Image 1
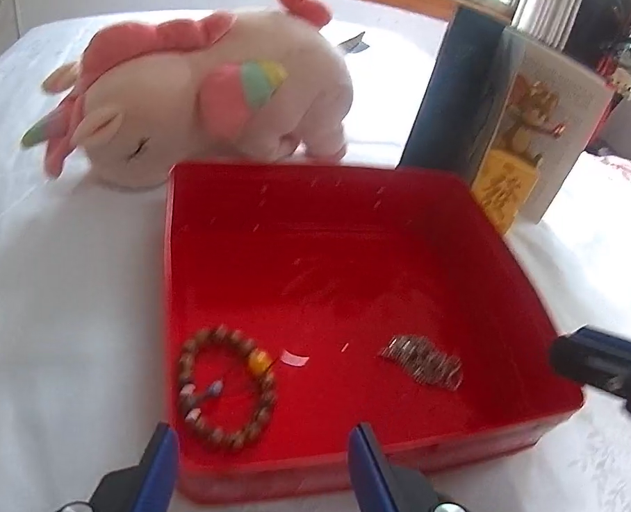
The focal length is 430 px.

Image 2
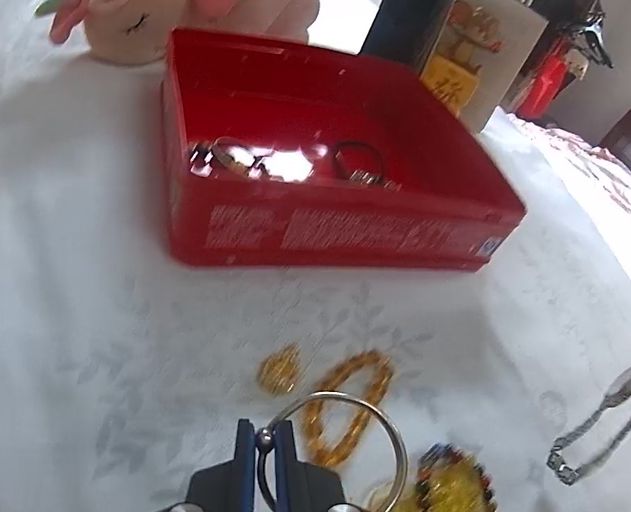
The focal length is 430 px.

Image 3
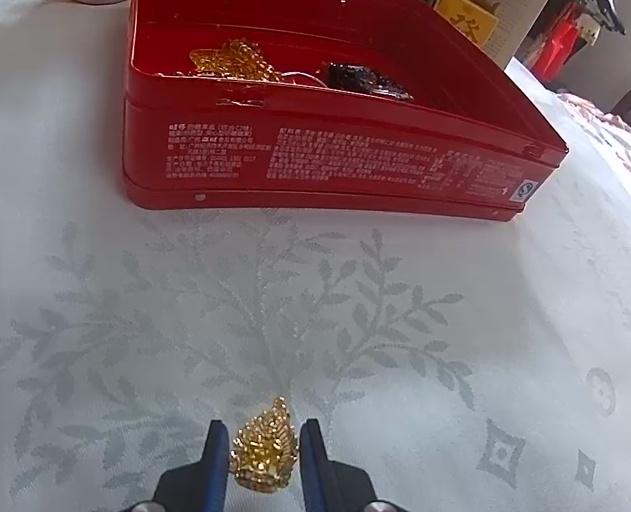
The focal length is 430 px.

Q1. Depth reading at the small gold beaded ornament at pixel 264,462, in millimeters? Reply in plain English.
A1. About 114 mm from the camera.

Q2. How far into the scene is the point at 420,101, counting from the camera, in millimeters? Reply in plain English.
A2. The camera is 338 mm from the point at 420,101.

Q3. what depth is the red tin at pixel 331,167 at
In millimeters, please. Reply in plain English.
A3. Roughly 194 mm.

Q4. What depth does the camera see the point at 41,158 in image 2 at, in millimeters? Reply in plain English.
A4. About 264 mm from the camera.

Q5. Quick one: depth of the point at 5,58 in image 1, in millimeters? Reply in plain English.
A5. About 628 mm from the camera.

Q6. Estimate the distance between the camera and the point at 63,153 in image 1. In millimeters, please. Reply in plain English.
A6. It's roughly 308 mm from the lens.

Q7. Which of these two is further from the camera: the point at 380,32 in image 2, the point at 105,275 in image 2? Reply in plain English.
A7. The point at 380,32 in image 2 sits farther back.

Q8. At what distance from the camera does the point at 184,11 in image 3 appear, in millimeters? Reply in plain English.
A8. It's 307 mm away.

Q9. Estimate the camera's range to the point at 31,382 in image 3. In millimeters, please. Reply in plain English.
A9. It's about 120 mm away.

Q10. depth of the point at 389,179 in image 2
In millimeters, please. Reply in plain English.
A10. Looks like 379 mm.

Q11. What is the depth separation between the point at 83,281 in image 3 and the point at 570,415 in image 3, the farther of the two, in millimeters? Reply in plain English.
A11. Estimated 40 mm.

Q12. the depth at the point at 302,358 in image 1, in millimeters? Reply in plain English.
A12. The depth is 281 mm.

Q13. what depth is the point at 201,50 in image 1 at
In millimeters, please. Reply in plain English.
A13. Its depth is about 329 mm.

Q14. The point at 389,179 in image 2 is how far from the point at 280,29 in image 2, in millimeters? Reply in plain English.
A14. Approximately 236 mm.

